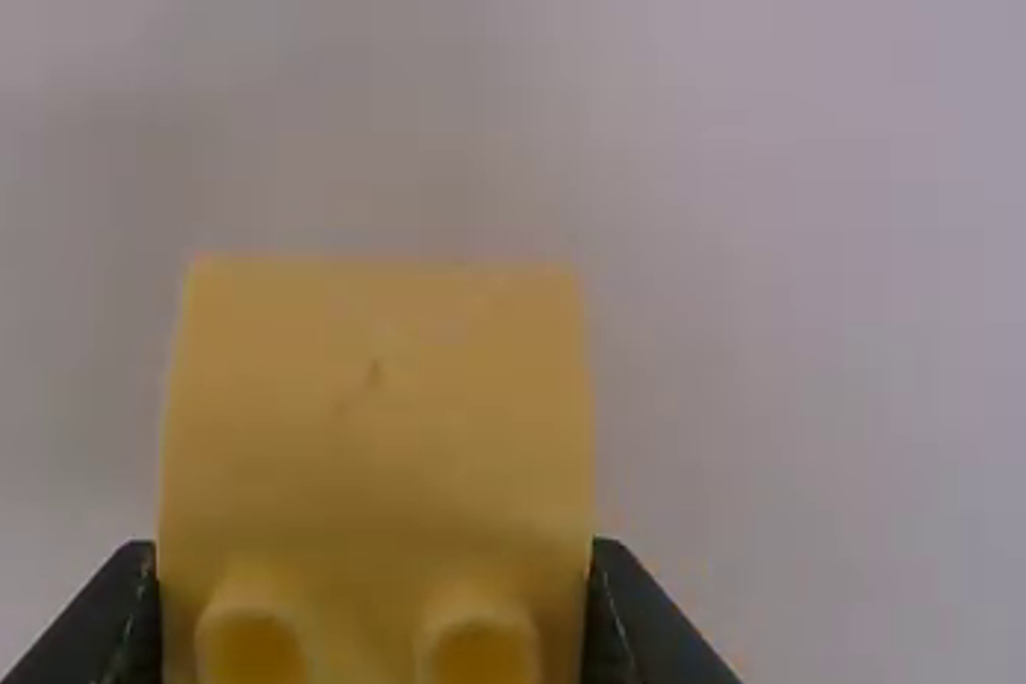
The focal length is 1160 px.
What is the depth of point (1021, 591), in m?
0.142
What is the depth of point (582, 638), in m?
0.082
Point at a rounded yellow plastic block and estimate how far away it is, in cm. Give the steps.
Pixel: (378, 423)
Endpoints: (160, 573), (585, 573)
Apparent size = 585 - 160 = 425 px
True size ≈ 3.0 cm
Depth = focal length * true size / apparent size = 1160 * 3.0 / 425 = 8.2 cm
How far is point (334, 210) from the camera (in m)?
0.138
